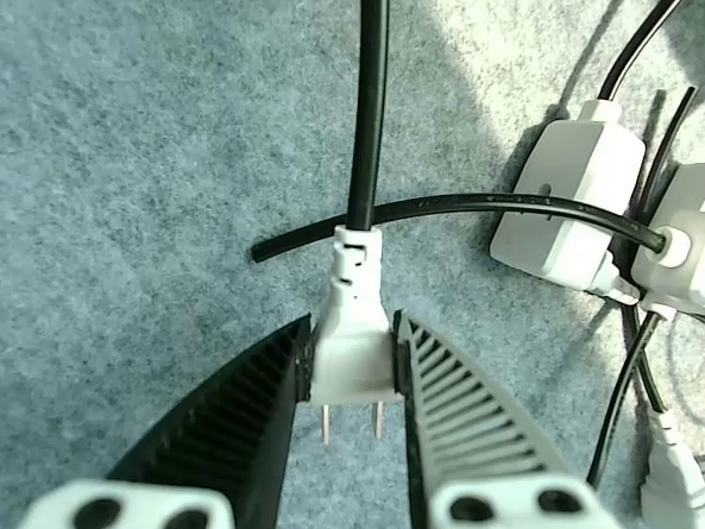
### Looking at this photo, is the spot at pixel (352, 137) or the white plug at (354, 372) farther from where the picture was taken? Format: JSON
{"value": "spot at pixel (352, 137)"}

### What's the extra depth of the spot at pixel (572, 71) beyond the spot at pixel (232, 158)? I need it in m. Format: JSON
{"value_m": 0.026}

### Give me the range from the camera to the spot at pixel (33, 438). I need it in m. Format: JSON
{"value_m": 0.151}

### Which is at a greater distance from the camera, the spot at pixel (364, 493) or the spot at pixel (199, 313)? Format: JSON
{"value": "spot at pixel (364, 493)"}

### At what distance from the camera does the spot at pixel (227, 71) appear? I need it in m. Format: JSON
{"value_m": 0.145}

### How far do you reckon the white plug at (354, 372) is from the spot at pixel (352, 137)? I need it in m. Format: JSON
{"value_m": 0.072}

